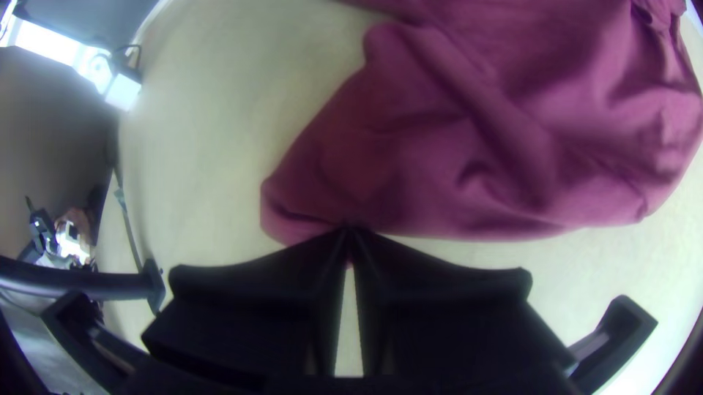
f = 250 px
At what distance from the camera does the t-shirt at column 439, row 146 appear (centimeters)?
11.2 cm
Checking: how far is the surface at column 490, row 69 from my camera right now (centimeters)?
10.9 cm
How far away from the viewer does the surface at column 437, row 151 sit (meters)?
0.111 m
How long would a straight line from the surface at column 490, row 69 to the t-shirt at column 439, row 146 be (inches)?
2.0 in
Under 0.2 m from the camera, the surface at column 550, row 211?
yes
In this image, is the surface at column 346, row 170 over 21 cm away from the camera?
no
